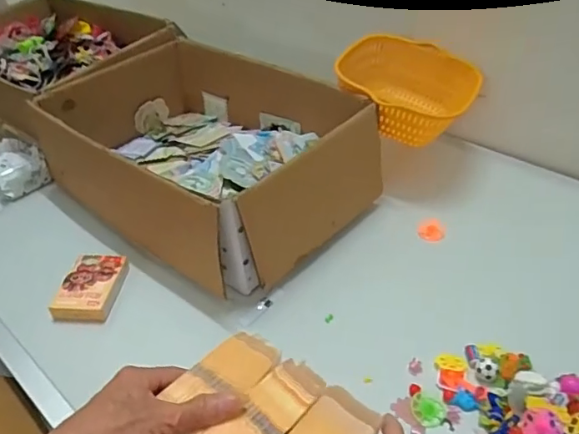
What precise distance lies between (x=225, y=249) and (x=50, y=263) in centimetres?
35.6

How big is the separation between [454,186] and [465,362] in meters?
0.35

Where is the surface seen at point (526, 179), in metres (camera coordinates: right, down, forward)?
(0.362, -0.058, 0.806)

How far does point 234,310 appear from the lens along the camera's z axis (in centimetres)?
64.5

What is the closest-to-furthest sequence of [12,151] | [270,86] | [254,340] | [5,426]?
[254,340] < [5,426] < [270,86] < [12,151]

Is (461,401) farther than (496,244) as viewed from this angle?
No

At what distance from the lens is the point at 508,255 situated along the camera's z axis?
2.411ft

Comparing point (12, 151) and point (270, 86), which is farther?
point (12, 151)

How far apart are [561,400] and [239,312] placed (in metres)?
0.35

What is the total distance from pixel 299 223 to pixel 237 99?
1.233 ft

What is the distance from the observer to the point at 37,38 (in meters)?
1.08

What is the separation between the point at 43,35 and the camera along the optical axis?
3.560ft

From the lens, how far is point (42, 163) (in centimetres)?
87.5

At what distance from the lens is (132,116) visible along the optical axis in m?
0.94

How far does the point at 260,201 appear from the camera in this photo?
0.59m

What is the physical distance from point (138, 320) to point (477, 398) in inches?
20.05

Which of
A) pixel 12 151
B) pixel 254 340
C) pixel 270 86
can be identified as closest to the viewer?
pixel 254 340

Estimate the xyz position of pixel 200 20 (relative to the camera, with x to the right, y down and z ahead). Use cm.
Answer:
(-20.6, -45.5, 122.0)

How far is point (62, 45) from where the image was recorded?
1.07 m

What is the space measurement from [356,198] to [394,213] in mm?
81

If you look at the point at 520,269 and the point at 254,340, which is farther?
the point at 520,269

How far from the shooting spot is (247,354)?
475 mm

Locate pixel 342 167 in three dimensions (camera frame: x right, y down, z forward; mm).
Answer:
(68, -64, 680)
